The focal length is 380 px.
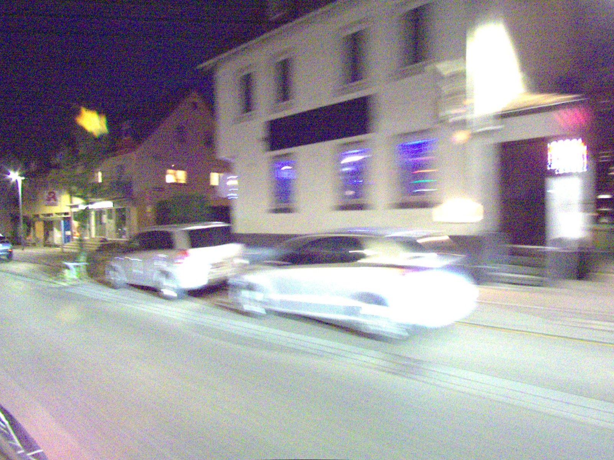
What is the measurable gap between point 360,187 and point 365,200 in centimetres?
35

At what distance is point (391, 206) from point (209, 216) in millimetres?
8328

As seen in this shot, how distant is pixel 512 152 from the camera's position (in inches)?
386

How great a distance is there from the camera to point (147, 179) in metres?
26.7

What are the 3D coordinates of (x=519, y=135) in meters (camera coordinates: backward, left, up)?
(-8.10, -4.50, 1.94)

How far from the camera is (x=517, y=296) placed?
7.14 meters

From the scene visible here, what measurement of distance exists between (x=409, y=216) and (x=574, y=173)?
6.48 meters

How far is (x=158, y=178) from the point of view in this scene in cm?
2733

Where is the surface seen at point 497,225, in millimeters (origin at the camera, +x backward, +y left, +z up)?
(-8528, -4234, 107)

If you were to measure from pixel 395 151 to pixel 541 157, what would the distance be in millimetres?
5729

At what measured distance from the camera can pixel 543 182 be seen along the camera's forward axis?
12452 mm

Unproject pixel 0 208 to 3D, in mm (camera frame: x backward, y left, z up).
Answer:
(-50752, 40590, 2817)

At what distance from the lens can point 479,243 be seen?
8295 mm

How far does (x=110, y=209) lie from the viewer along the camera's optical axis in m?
28.2

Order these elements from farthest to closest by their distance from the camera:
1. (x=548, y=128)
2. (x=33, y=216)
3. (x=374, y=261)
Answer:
(x=33, y=216)
(x=548, y=128)
(x=374, y=261)

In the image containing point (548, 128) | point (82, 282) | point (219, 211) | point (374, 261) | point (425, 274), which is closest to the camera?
point (425, 274)

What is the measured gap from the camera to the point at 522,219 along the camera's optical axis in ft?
35.0

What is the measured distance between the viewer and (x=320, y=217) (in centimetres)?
1122

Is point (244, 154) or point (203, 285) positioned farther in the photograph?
point (244, 154)

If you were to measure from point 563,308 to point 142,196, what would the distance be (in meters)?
25.7

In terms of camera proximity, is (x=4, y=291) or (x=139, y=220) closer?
(x=4, y=291)

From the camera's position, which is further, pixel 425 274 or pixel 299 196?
pixel 299 196

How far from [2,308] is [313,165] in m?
8.16
